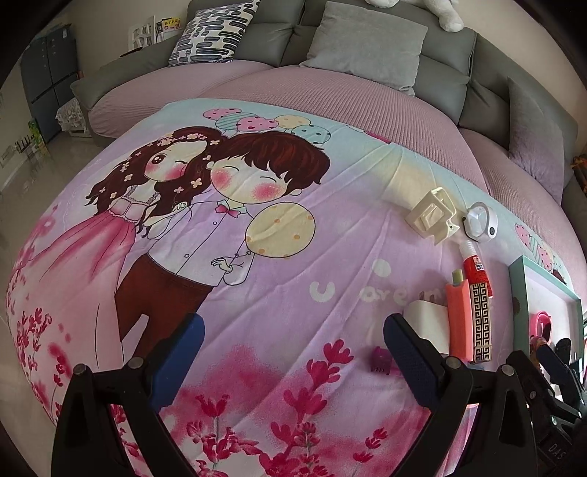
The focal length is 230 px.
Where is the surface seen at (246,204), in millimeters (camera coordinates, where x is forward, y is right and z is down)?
(221, -46, -48)

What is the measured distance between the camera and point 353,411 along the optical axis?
128mm

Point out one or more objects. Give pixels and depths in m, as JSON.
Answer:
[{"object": "cartoon-print cloth", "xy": [228, 220], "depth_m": 0.210}, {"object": "white charger", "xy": [426, 319], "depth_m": 0.148}, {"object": "purple tube", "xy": [382, 361], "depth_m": 0.148}]

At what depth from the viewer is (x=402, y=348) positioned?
0.291 feet

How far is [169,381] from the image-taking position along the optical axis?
2.67 inches

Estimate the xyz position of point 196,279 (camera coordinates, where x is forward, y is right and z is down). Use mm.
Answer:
(174, -79, 22)

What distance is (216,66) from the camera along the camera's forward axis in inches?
23.85

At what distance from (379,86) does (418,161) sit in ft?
1.449

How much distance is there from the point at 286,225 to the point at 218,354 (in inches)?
5.04

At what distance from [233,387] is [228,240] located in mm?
125

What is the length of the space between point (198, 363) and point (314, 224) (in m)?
0.157

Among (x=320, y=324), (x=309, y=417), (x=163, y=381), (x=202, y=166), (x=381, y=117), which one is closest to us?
(x=163, y=381)

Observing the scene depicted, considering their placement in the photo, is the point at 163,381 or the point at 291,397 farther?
the point at 291,397

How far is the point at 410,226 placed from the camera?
0.222 m

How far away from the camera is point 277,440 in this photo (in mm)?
113

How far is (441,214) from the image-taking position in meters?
0.201

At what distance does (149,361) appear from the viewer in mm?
66

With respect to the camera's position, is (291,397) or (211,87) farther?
(211,87)
